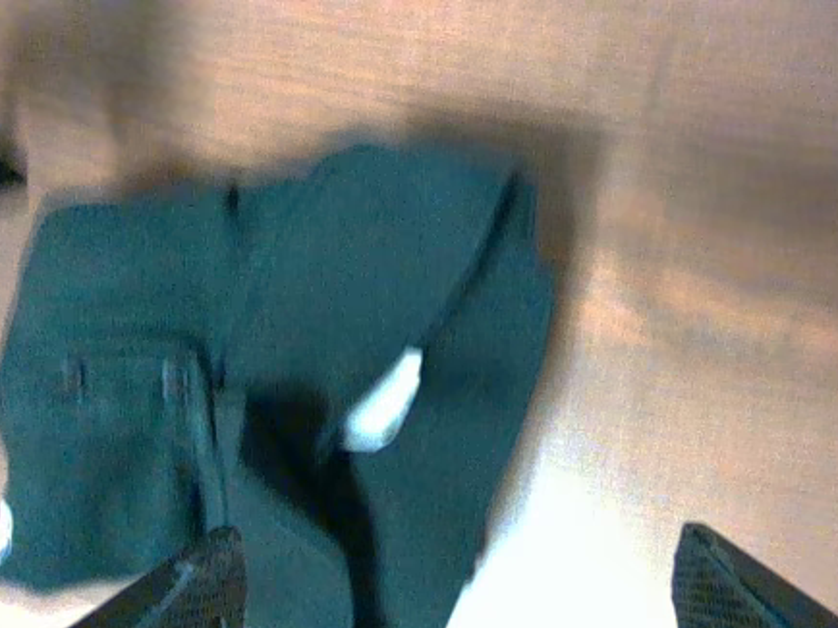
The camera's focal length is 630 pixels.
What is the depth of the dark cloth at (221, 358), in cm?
26.3
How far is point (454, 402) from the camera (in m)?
0.24
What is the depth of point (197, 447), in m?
0.25
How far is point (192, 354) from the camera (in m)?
0.25
